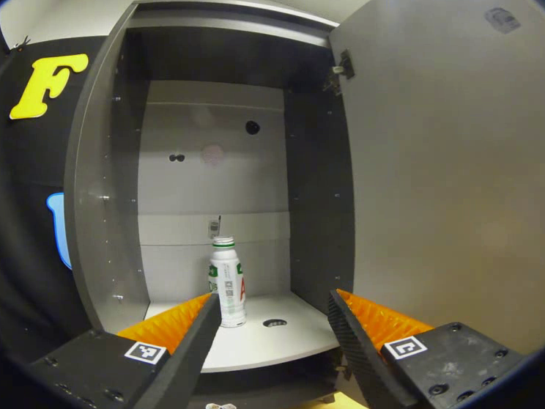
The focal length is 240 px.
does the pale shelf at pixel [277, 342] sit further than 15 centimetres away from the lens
Yes

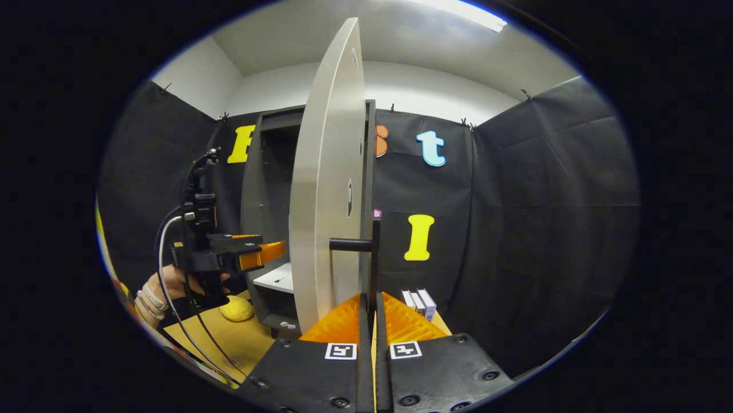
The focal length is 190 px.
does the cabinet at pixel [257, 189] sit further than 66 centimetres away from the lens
No

